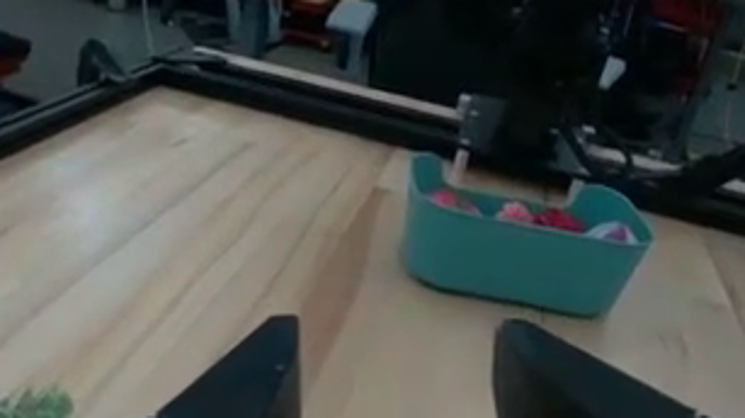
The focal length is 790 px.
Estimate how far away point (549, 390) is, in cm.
8.6
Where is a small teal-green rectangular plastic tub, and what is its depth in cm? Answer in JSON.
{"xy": [518, 263], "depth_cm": 48.6}
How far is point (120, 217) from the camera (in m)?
0.519
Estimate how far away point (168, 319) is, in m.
0.417
